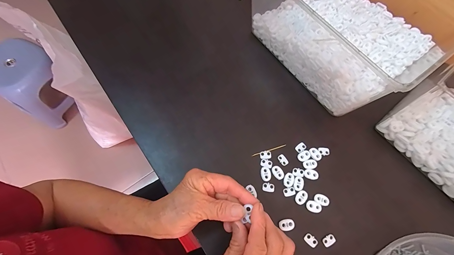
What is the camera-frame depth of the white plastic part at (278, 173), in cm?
33.6
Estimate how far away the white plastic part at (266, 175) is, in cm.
33.5
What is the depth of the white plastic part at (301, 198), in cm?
32.3
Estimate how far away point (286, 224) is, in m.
0.307
